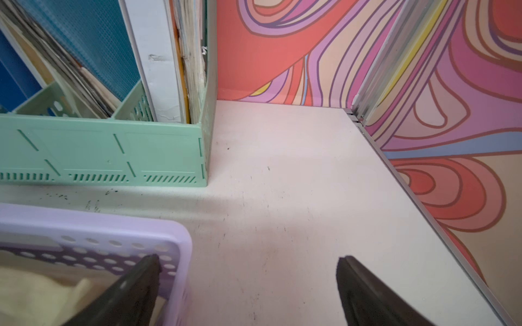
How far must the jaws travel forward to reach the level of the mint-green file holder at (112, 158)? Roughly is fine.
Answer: I'd say 12 cm.
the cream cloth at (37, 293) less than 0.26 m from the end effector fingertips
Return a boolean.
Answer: True
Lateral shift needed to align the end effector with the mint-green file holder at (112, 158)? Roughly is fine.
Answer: From here, 16 cm to the left.
